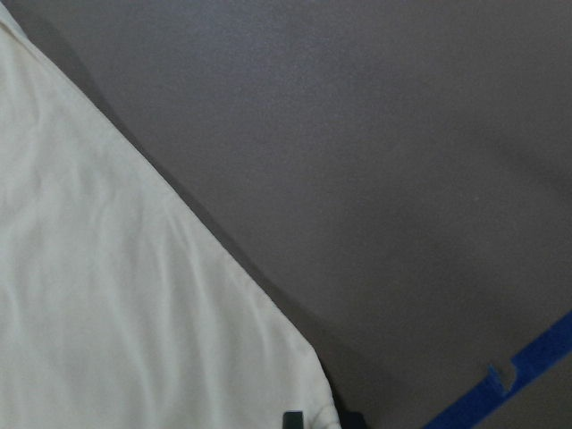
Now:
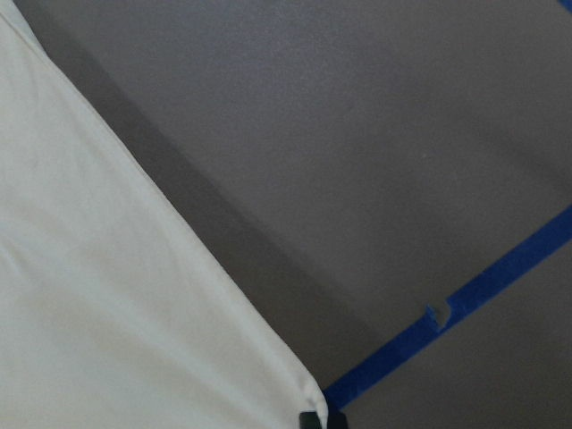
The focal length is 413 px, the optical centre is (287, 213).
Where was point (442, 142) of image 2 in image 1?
[495, 184]
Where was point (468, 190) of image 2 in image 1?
[528, 237]
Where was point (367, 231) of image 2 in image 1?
[417, 283]
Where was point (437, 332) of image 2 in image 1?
[502, 396]
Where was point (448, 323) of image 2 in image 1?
[514, 386]
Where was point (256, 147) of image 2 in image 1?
[290, 193]
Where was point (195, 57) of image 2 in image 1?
[219, 98]
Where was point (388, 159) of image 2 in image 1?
[435, 203]
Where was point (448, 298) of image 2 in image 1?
[512, 358]
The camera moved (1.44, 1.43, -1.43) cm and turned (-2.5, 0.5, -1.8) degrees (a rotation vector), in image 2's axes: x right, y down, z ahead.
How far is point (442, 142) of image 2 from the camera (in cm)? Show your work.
In image 1: (495, 184)
Lens distortion: small
Without the rotation = (495, 184) rotated by (2.5, -0.5, 1.8) degrees = (492, 172)
Parallax in x = 492 - 442 = 50 px
Pixels from centre = 492 - 287 = 205 px
Depth = (focal length * move right - pixels from centre * move ahead) / parallax = (413 * 1.44 - 205 * (-1.43)) / 50 = (594.72 - (-293.15)) / 50 = 887.87 / 50 = 17.8 cm
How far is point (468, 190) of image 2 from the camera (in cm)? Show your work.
In image 1: (528, 237)
Lens distortion: small
Without the rotation = (528, 237) rotated by (2.5, -0.5, 1.8) degrees = (522, 226)
Parallax in x = 522 - 468 = 54 px
Pixels from centre = 522 - 287 = 235 px
Depth = (focal length * move right - pixels from centre * move ahead) / parallax = (413 * 1.44 - 235 * (-1.43)) / 54 = (594.72 - (-336.05)) / 54 = 930.77 / 54 = 17.2 cm
